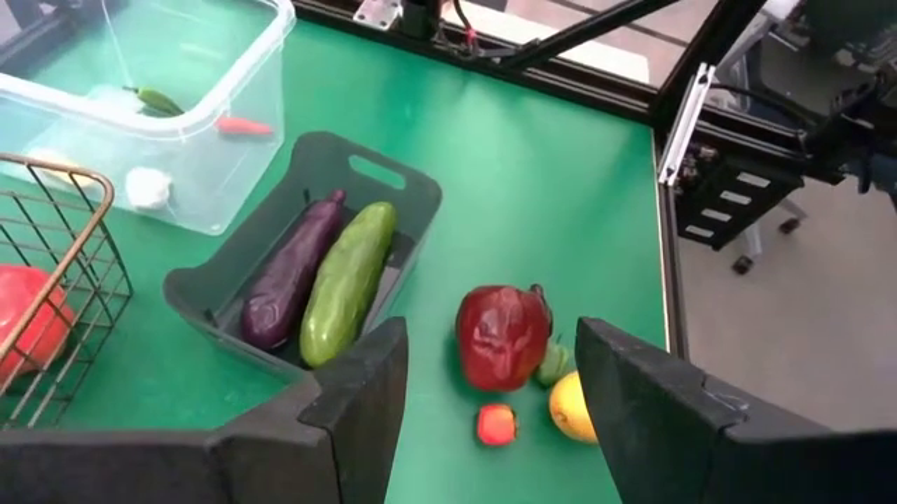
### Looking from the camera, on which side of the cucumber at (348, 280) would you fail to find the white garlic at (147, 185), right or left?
Right.

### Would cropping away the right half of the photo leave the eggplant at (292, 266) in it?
Yes.

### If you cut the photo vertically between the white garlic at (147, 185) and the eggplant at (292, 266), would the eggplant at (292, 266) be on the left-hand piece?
No.

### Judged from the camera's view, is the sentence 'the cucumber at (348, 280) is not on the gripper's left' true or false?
False.

